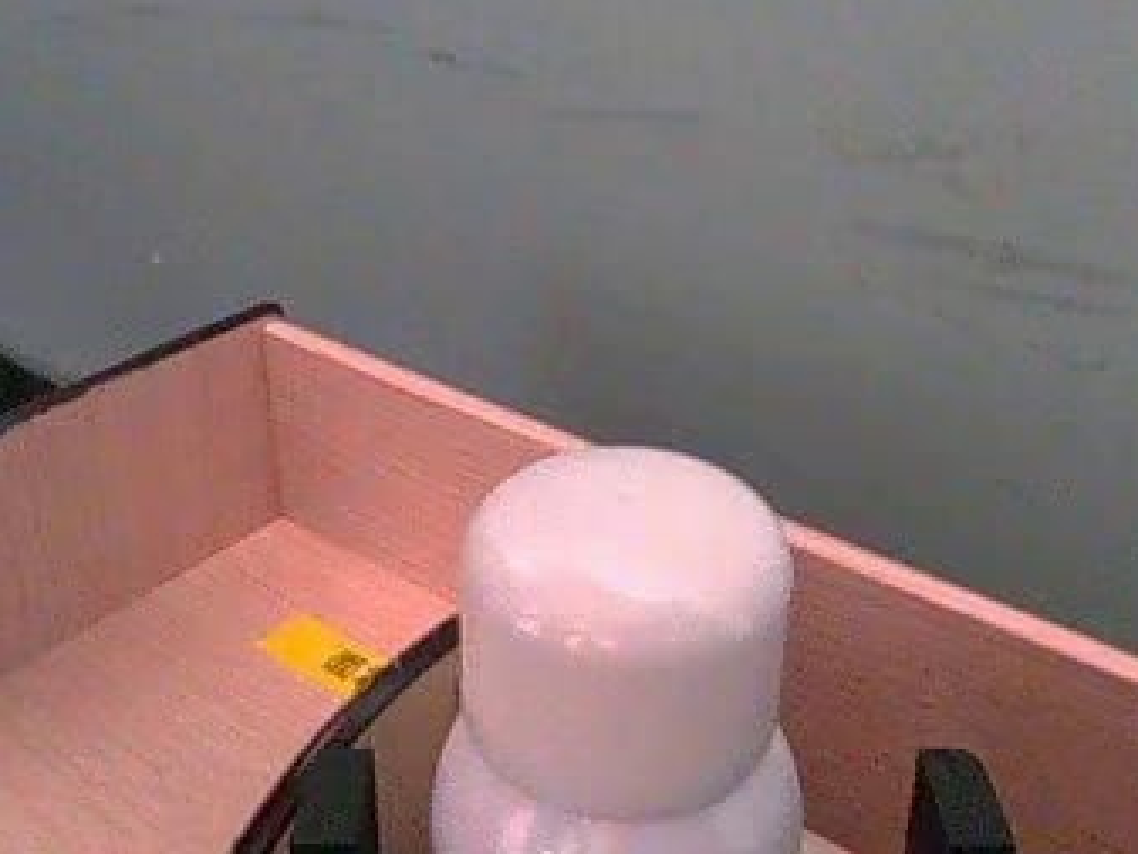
### How wide is the rounded cap from the gripper's point of view? Measure in inches. Number only.
1.3

### How far back from the lens is the rounded cap? Measure in inches. Number only.
5.1

### What is the depth value of the white bottle? Measure in inches. Number only.
5.3

